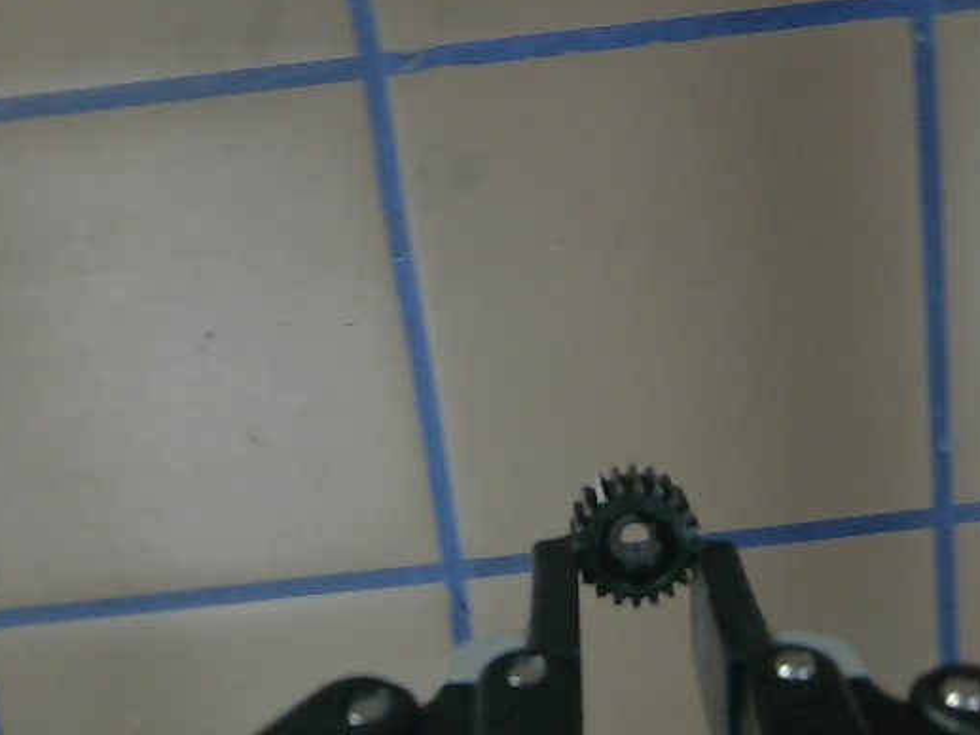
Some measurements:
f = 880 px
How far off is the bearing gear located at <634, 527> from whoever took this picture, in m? Roughly 0.163 m
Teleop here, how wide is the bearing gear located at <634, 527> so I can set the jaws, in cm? Roughly 2.2 cm
